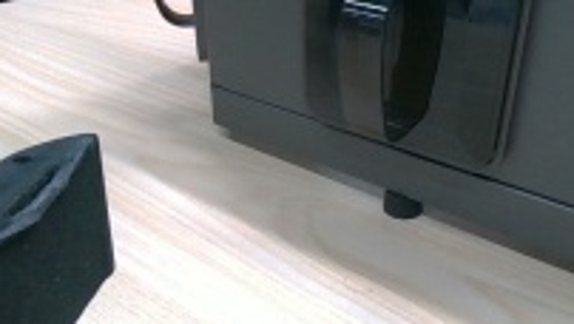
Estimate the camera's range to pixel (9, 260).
It's about 0.072 meters away.
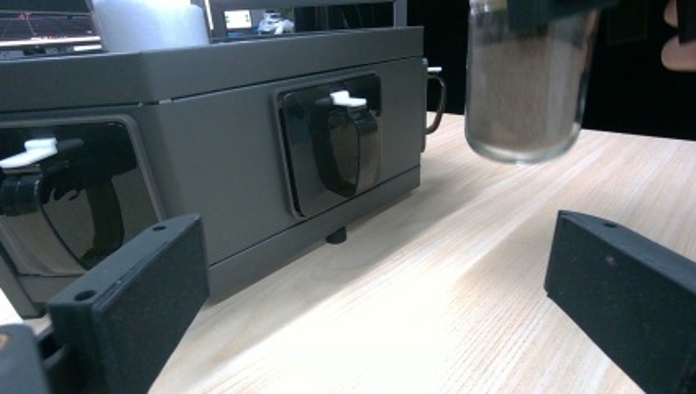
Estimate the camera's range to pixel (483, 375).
It's about 0.158 meters away.
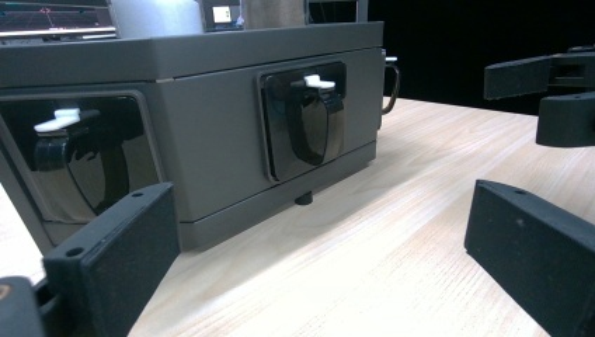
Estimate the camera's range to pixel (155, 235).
It's about 0.075 meters away.
